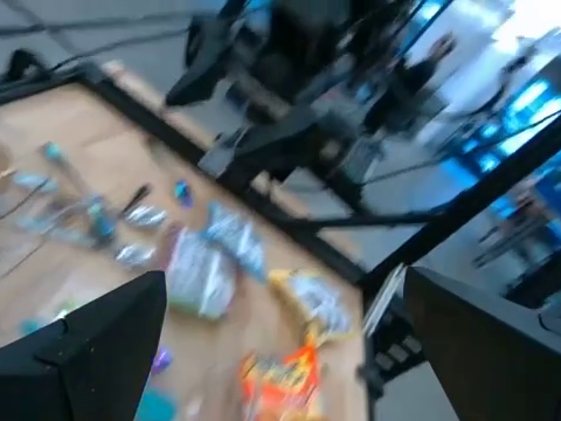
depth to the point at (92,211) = 502 mm
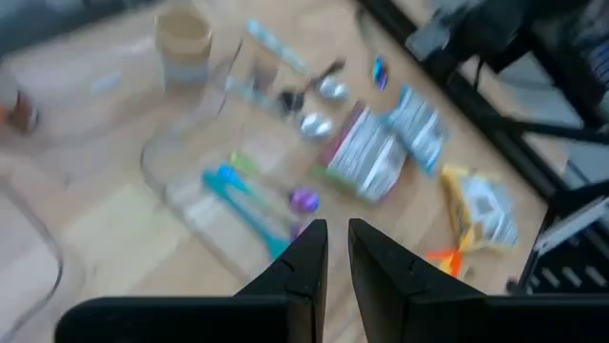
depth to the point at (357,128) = 462 mm
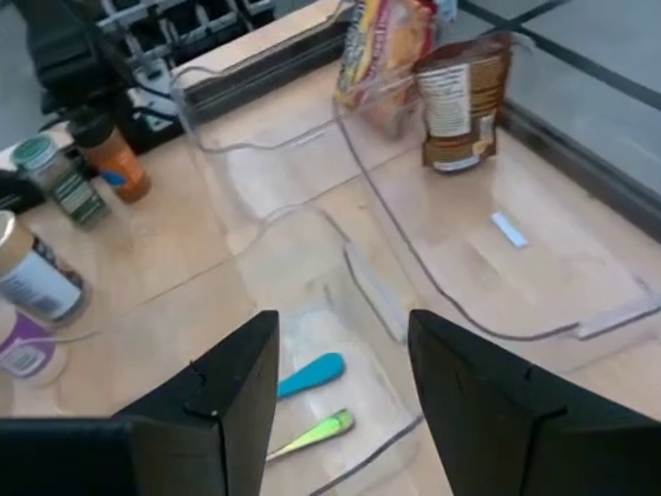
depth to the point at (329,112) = 541 mm
